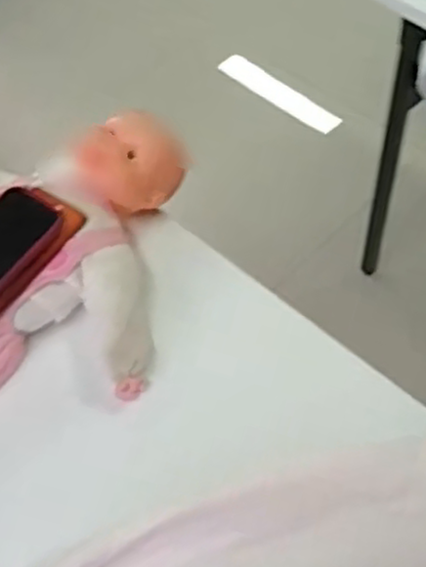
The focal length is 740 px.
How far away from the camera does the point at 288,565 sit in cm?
65.3

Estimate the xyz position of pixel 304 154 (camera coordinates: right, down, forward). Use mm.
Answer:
(347, -491, 2770)

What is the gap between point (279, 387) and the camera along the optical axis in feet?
2.370

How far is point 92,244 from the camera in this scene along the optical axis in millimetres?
799

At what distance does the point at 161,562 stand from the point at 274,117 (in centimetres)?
222.3

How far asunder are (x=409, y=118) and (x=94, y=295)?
1.142m

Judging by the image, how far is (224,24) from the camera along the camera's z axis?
2529 mm

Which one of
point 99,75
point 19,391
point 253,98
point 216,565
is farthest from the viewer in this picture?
point 253,98

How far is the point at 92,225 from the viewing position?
0.811 m

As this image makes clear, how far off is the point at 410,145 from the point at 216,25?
1.081 meters

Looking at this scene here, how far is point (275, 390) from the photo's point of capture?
0.723 meters

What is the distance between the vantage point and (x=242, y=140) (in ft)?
9.018

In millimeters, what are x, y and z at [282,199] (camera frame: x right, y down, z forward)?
(268, -324, 2817)

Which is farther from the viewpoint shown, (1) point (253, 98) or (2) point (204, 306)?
(1) point (253, 98)

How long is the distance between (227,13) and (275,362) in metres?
2.040

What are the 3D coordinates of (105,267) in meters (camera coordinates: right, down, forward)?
(-0.114, -0.017, 0.795)

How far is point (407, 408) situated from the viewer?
0.707 m

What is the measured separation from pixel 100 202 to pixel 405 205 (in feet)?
3.636

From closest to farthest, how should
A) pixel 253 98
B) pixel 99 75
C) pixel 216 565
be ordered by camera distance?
pixel 216 565
pixel 99 75
pixel 253 98

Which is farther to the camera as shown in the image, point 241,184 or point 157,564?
point 241,184

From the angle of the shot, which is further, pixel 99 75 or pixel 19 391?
pixel 99 75

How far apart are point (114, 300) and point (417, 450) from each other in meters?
0.344

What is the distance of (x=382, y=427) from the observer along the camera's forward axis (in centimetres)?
69.5
